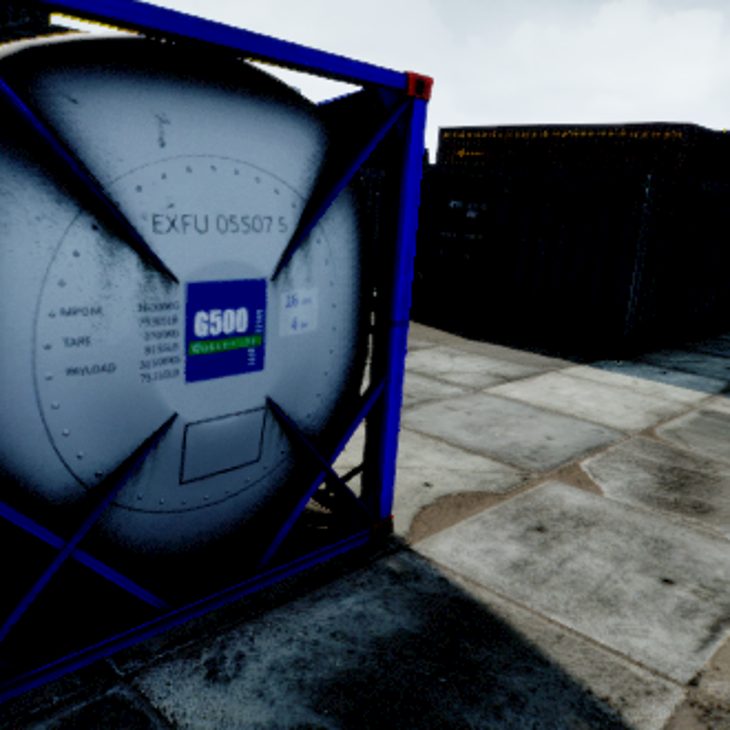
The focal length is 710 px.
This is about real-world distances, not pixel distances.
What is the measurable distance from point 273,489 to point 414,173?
6.99 ft

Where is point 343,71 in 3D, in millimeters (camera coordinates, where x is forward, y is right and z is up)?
(3816, -112, 1580)

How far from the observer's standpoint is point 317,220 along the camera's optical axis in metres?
3.89

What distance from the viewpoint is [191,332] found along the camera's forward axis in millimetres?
3443

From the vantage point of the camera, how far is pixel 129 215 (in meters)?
3.15

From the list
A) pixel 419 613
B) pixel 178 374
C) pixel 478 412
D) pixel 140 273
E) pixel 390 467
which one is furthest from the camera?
pixel 478 412

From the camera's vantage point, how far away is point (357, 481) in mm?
5868

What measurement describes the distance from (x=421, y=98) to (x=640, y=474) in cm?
406

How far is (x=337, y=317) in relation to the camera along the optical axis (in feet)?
14.1

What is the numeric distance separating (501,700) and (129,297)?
8.44ft

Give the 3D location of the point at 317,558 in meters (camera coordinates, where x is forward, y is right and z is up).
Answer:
(4.50, -0.30, -1.23)

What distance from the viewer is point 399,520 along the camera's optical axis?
17.1ft

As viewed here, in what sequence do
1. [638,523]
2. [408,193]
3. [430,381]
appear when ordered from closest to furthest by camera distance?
[408,193] → [638,523] → [430,381]

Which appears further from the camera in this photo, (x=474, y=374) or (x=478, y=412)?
(x=474, y=374)

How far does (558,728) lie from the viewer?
3.23m

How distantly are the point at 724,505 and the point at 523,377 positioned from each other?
4201 mm

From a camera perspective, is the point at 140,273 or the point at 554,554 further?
the point at 554,554

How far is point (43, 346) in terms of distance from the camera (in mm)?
3017

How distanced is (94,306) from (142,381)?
0.42m

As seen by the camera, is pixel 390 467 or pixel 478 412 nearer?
pixel 390 467

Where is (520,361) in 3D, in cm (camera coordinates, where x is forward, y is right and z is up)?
(1093, 241, 5)

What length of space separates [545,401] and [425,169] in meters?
6.62

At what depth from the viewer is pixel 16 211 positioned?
2878mm
